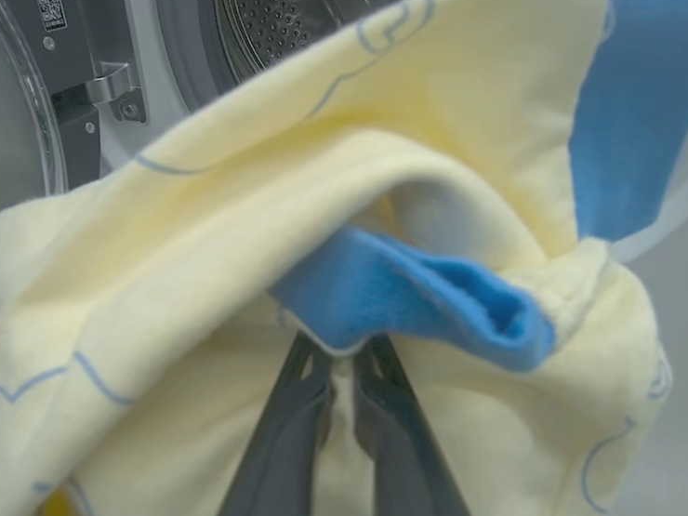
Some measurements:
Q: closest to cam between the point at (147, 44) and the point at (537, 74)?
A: Checking the point at (147, 44) against the point at (537, 74), the one with less depth is the point at (537, 74).
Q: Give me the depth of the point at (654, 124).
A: The distance from the camera to the point at (654, 124) comes out to 9.1 cm.
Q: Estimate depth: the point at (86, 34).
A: Along the camera's viewing axis, the point at (86, 34) is 26.7 cm out.
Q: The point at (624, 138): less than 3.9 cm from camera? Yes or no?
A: no
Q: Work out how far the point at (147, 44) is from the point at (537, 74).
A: As the crow flies, the point at (147, 44) to the point at (537, 74) is 28.4 cm.
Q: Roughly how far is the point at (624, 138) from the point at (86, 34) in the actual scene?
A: As the crow flies, the point at (624, 138) to the point at (86, 34) is 29.3 cm.
